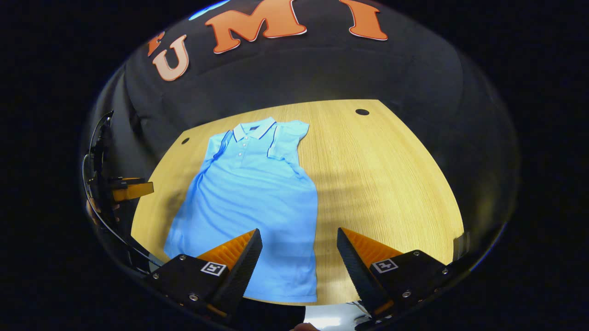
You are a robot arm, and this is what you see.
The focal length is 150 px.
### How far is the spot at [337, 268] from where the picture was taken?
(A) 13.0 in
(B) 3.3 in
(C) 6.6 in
(C) 6.6 in

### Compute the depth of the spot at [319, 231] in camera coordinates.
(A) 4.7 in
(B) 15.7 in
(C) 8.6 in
(C) 8.6 in

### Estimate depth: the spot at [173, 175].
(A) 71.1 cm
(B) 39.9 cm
(B) 39.9 cm

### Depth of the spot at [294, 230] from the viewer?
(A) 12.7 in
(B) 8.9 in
(B) 8.9 in

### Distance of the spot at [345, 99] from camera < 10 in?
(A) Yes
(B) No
(B) No

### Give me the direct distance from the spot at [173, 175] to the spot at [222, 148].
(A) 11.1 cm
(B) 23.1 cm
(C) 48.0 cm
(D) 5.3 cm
(B) 23.1 cm

